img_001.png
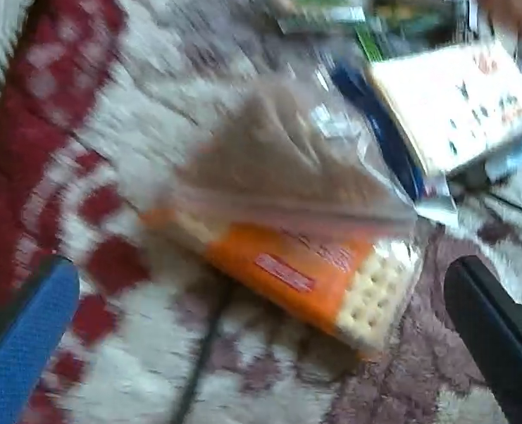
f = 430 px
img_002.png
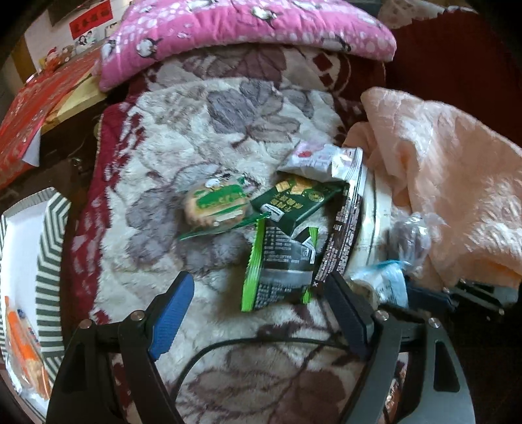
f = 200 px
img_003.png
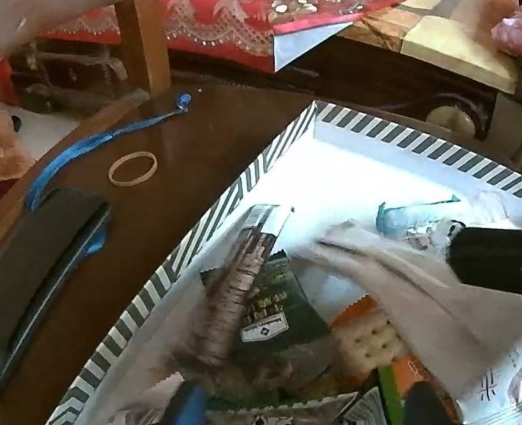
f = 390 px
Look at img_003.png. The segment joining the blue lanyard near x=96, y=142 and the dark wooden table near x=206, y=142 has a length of 0.110m.
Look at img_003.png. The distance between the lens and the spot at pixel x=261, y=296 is 0.185m.
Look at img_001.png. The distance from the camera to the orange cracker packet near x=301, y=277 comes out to 0.179m.
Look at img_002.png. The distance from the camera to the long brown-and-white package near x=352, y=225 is 0.169m.
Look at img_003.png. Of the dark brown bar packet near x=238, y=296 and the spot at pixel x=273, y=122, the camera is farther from the spot at pixel x=273, y=122.
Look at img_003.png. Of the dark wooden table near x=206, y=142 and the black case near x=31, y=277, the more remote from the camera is the dark wooden table.
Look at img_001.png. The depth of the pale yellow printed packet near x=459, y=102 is 0.183m.
